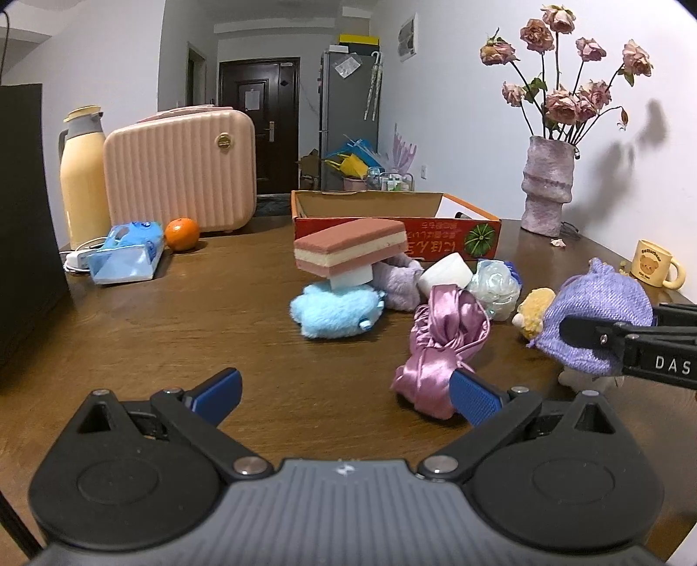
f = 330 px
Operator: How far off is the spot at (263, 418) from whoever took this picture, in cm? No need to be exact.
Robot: 22 cm
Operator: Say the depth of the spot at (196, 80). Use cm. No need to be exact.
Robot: 319 cm
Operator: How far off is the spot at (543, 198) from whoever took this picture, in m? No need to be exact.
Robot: 0.66 m
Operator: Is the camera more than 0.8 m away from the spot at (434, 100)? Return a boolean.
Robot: true
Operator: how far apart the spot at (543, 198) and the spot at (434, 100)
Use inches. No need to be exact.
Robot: 55 in
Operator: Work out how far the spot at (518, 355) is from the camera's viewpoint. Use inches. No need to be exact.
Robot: 11 in
